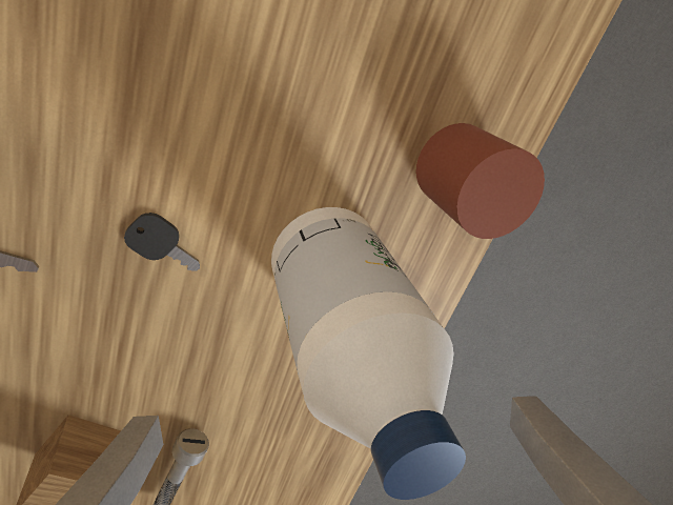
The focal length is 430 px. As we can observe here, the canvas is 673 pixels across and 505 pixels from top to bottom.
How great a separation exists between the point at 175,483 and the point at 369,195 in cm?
24.6

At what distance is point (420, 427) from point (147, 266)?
171mm

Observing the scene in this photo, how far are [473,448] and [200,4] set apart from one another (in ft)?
5.753

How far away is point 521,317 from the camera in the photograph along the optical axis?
131.0 centimetres

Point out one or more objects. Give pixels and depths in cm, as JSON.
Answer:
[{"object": "bottle", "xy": [367, 348], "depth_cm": 16.0}, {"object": "bolt", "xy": [185, 457], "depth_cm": 29.1}, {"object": "cube", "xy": [64, 460], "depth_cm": 25.3}, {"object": "key", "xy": [158, 240], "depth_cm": 23.0}, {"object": "cylinder", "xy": [480, 180], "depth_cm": 20.7}]

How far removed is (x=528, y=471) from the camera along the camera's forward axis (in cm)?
181.7

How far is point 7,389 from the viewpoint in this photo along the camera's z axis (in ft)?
0.838

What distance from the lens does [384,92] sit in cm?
22.5

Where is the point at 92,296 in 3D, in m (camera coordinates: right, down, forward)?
(-0.136, 0.024, 0.240)

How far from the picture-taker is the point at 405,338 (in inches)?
6.43

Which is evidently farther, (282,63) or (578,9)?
(578,9)

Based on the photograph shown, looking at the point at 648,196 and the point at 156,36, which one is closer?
the point at 156,36

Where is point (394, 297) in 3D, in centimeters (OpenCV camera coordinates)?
(2.4, 1.8, 17.7)

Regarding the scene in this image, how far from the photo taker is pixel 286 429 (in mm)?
337

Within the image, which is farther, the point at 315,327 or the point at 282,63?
the point at 282,63

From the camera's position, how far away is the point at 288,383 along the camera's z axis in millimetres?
312

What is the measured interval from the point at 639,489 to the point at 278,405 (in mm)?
2725

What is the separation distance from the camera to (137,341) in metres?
0.262
